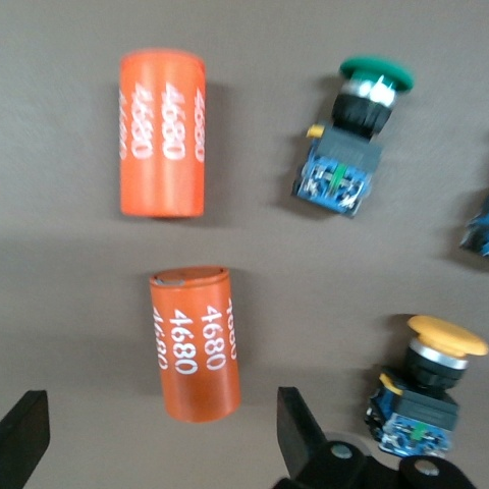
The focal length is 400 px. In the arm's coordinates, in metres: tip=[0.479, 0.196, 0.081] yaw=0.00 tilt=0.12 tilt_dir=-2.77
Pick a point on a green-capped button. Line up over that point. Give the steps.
Green-capped button: pixel (354, 131)
Where the gripper would land: (180, 352)
Gap right in the image ≈ 0.091 m
Gap up in the image ≈ 0.116 m
Image right, in the arm's axes = (cos(yaw), sin(yaw)) = (cos(0.00), sin(0.00)) = (1.000, 0.000)
Image up, in the arm's axes = (-sin(yaw), cos(yaw)) = (0.000, 1.000)
Move = gap right × image right + gap up × image up = 0.091 × (1.000, 0.000) + 0.116 × (0.000, 1.000) = (0.091, 0.116) m
New position = tip + move = (0.479, 0.196) + (0.091, 0.116) = (0.570, 0.312) m
Distance to move = √(0.091² + 0.116²) = 0.147 m
Lined up to begin with (within 0.02 m)? 0.147 ≥ 0.02, so no
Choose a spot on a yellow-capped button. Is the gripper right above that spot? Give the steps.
Yellow-capped button: pixel (425, 381)
Where the gripper would land: (180, 352)
Gap right in the image ≈ 0.133 m
Gap up in the image ≈ -0.019 m
Image right, in the arm's axes = (cos(yaw), sin(yaw)) = (cos(0.00), sin(0.00)) = (1.000, 0.000)
Image up, in the arm's axes = (-sin(yaw), cos(yaw)) = (0.000, 1.000)
Move = gap right × image right + gap up × image up = 0.133 × (1.000, 0.000) + (-0.019) × (0.000, 1.000) = (0.133, -0.019) m
New position = tip + move = (0.479, 0.196) + (0.133, -0.019) = (0.612, 0.177) m
Distance to move = √(0.133² + (-0.019)²) = 0.134 m
Lined up (within 0.02 m)? 0.134 ≥ 0.02, so no
